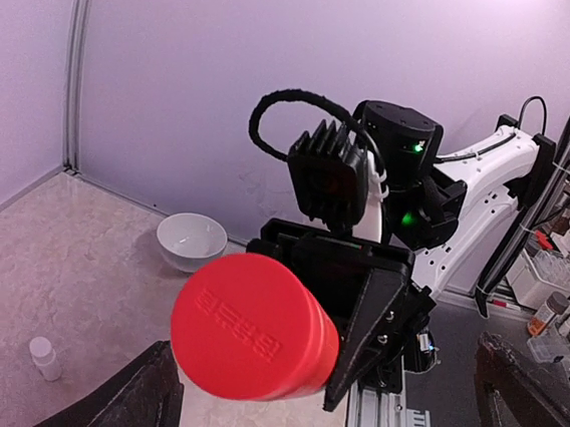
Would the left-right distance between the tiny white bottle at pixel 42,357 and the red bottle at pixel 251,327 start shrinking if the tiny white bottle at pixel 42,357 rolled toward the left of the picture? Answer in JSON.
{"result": "no"}
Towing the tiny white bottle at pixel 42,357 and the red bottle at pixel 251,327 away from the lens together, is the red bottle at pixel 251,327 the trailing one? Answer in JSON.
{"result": "yes"}
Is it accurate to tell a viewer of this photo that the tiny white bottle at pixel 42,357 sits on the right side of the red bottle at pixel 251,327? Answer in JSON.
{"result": "no"}
